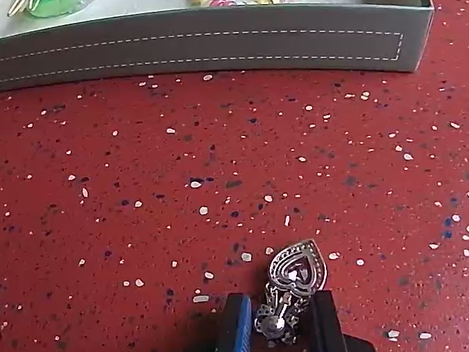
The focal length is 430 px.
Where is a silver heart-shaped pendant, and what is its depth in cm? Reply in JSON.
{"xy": [291, 289], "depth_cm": 13.0}
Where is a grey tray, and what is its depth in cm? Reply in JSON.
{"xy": [163, 60], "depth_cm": 17.9}
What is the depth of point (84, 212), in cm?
15.1
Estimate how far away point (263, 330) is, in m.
0.12
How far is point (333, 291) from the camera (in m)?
0.13
